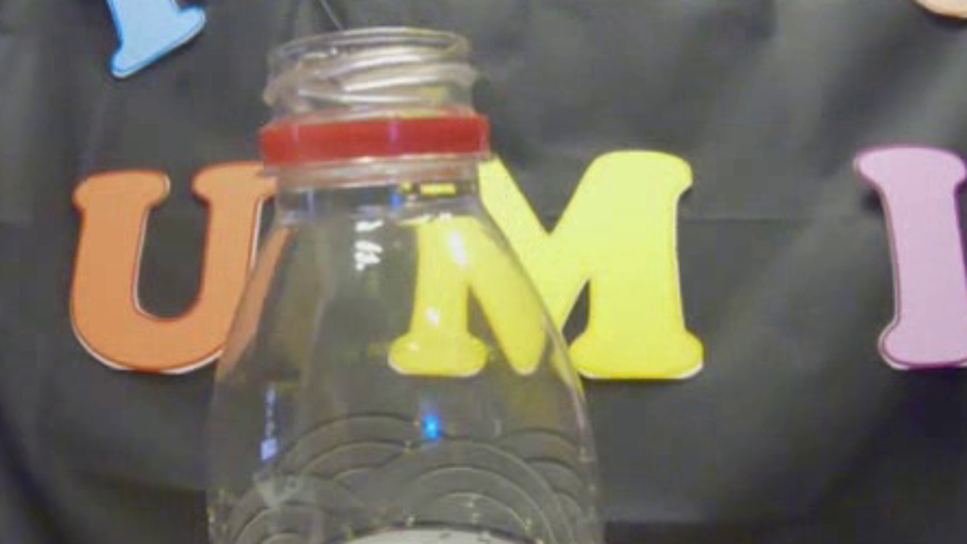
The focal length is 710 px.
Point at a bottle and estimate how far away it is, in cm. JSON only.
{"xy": [408, 536], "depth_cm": 9.1}
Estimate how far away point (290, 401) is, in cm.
9.3
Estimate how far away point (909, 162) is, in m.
0.69
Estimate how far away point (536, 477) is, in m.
0.10
